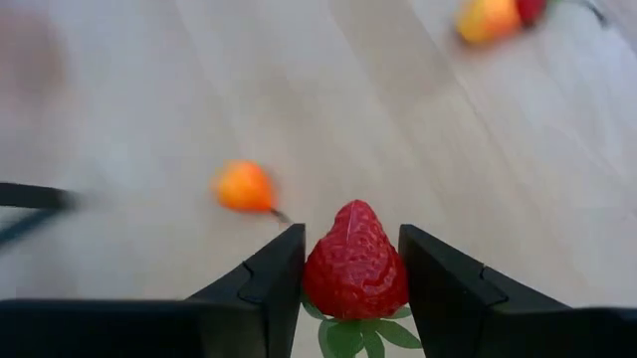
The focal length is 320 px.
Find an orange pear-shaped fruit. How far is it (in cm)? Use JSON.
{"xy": [490, 20], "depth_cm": 17.8}
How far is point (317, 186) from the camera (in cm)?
19.9
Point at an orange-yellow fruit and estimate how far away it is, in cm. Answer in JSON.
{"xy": [242, 187], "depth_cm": 17.8}
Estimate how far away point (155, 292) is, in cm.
20.2
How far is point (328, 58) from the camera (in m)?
0.211
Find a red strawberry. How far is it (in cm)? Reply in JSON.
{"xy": [354, 274], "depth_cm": 8.6}
